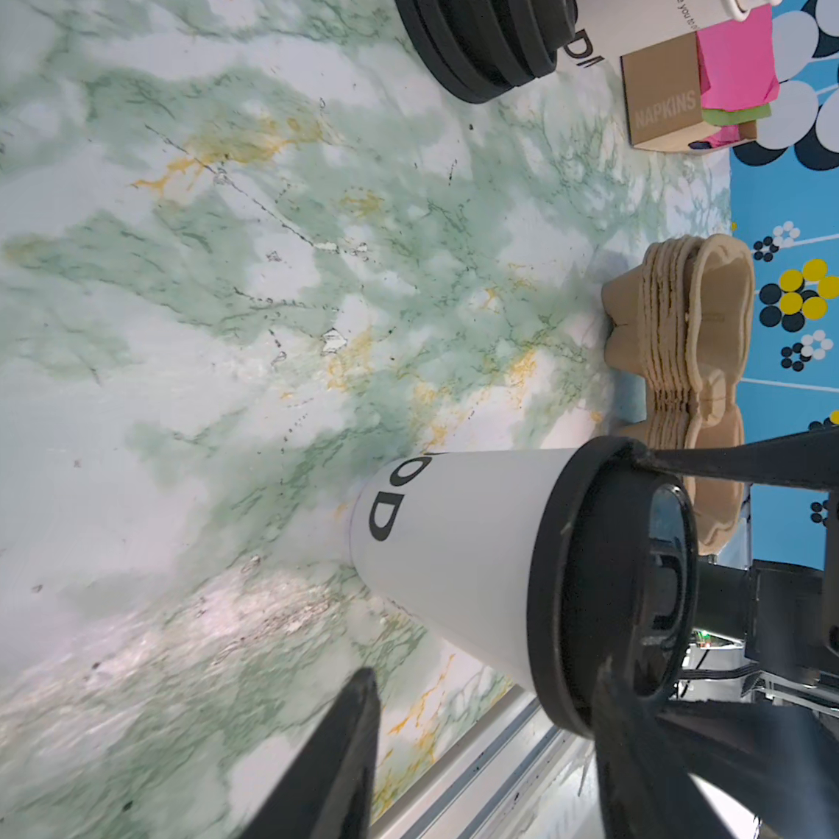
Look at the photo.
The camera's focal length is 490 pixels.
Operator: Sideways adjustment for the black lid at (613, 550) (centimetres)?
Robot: Right: 3.6 cm
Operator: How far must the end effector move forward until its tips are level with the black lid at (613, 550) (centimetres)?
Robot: 4.0 cm
